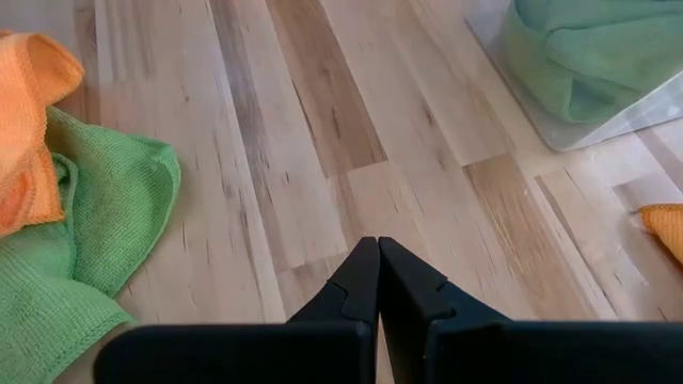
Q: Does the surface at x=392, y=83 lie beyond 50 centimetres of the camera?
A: No.
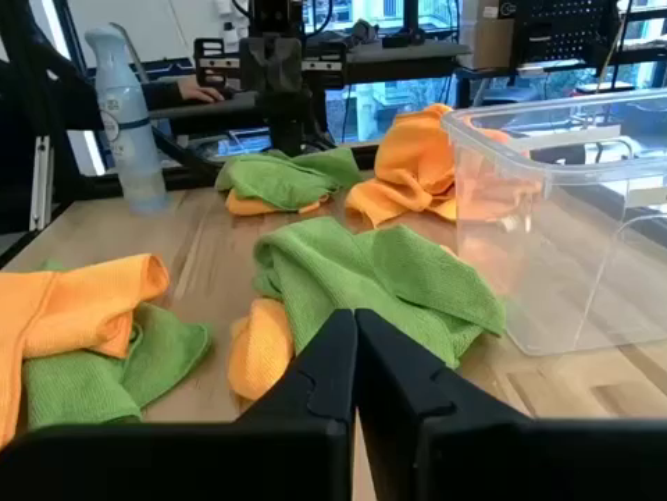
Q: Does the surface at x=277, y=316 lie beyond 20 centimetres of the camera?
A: Yes.
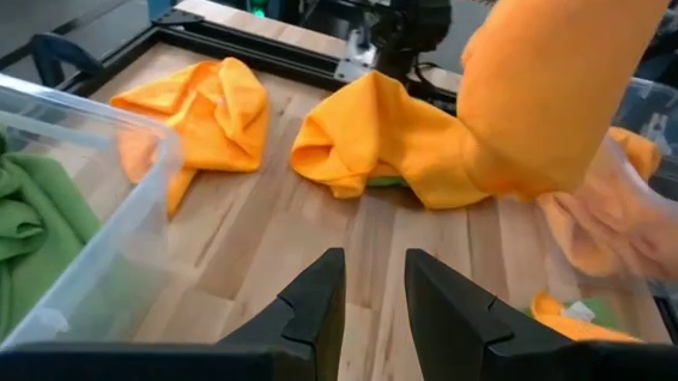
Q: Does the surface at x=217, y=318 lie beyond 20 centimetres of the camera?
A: Yes.
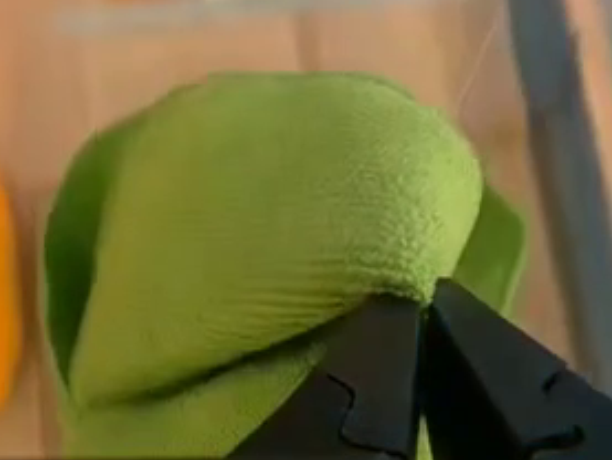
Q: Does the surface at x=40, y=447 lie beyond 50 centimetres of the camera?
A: No.
